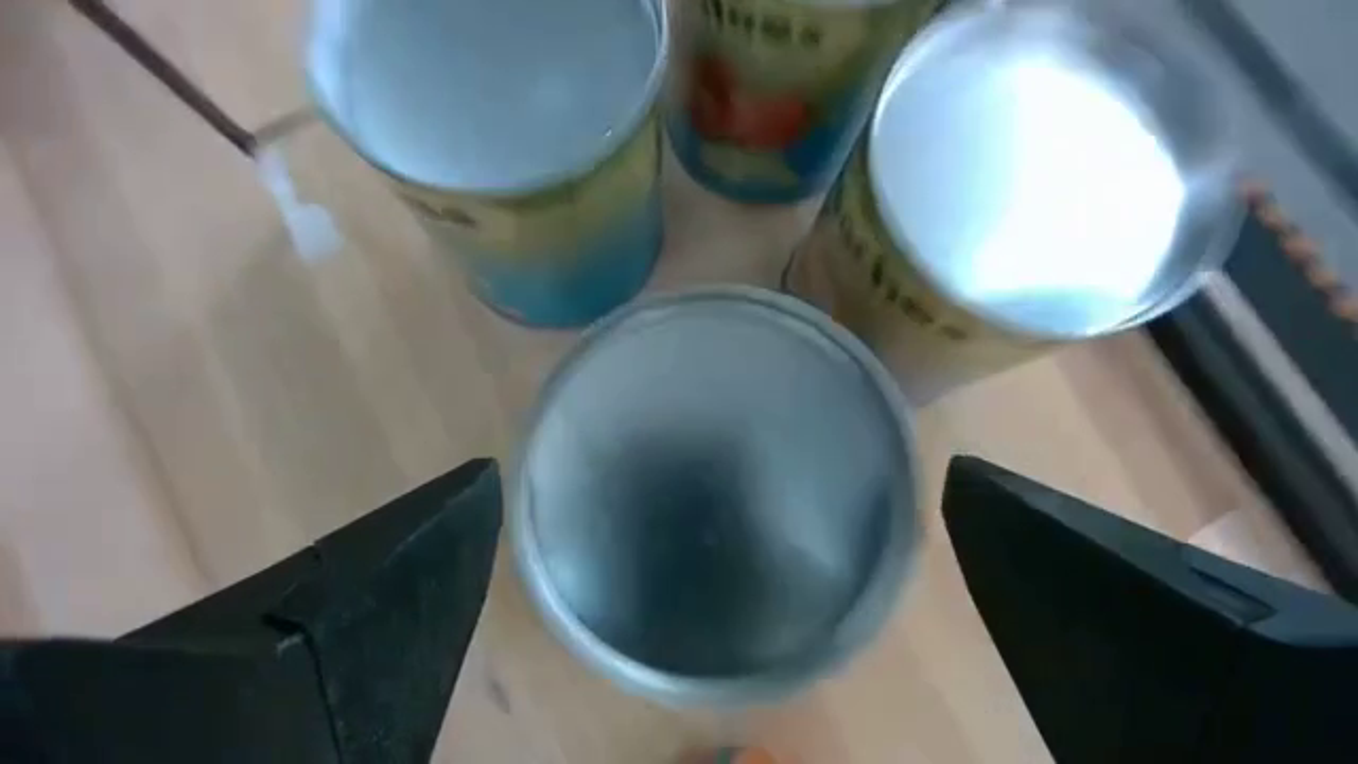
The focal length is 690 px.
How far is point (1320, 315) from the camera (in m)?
0.253
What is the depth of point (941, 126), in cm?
12.4
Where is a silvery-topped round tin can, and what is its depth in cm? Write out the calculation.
Position in the image: (711, 499)
Endpoints: (640, 693), (798, 299)
Apparent span = sqrt((798 - 640)^2 + (693 - 299)^2) = 424 px
Real span ≈ 6.9 cm
Distance = focal length * real span / apparent span = 690 * 6.9 / 424 = 11.2 cm
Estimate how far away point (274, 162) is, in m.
0.225
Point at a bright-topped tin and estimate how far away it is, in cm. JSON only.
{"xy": [1028, 181], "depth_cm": 12.2}
